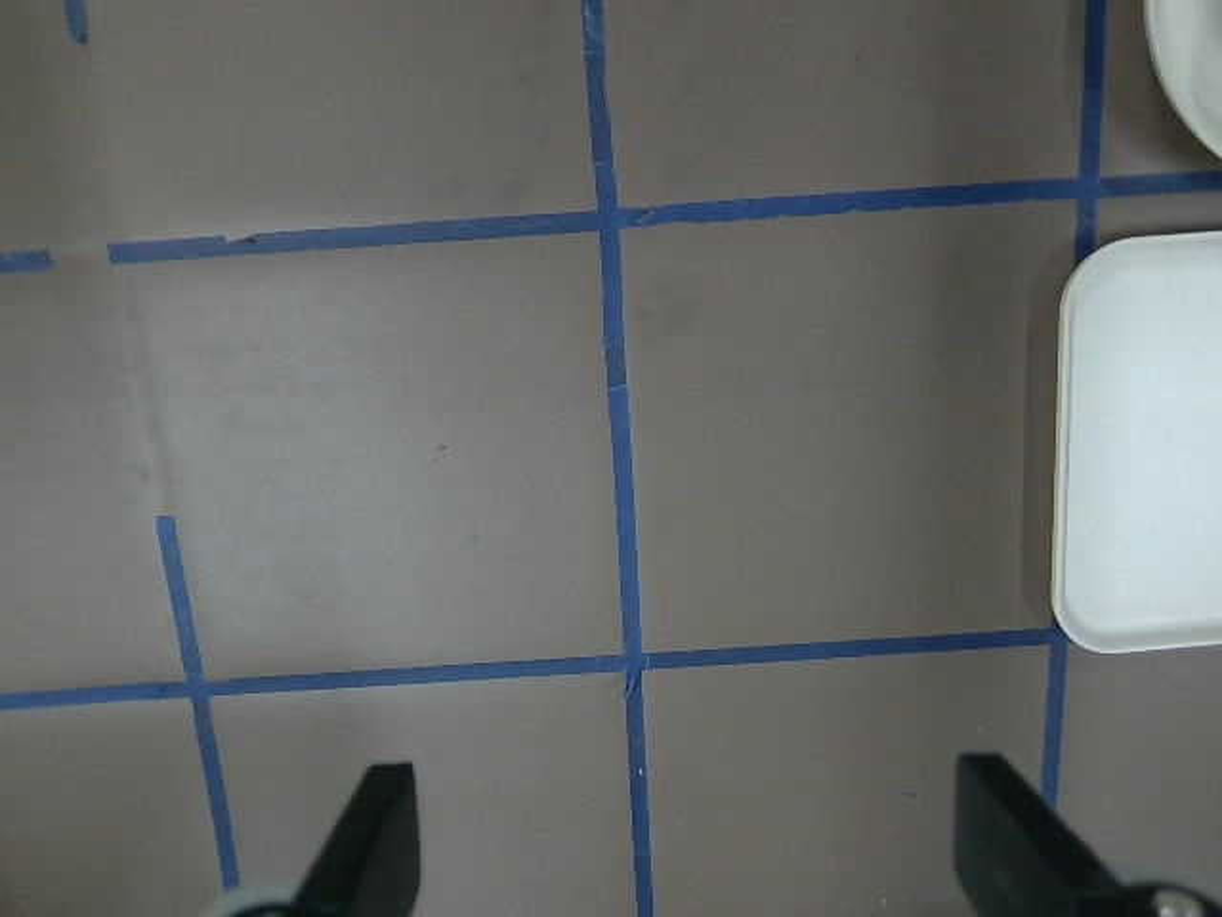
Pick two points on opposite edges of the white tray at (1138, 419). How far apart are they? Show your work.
True span ≈ 22.4 cm
Edges: (1137, 239), (1137, 648)
Apparent span = 648 − 239 = 409 px
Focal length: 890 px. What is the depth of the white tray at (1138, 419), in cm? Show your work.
Distance from the camera = focal length × true span / apparent span = 890 × 22.4 / 409 = 48.7 cm
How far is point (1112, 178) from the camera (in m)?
0.438
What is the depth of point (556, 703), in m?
0.504
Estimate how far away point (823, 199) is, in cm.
43.8
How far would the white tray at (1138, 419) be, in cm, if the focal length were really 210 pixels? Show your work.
Distance from the camera = focal length × true span / apparent span = 210 × 22.4 / 409 = 11.5 cm
